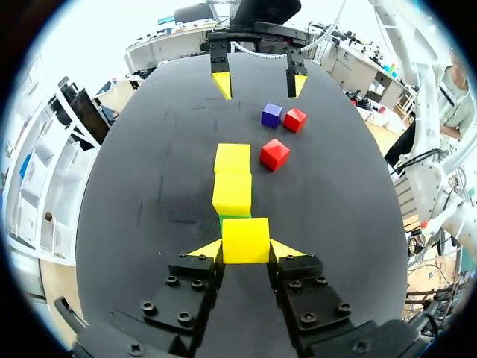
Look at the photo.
Edge to edge, the held yellow cube spans 3.2 cm.
The estimated depth of the held yellow cube from the camera is 9.9 cm.
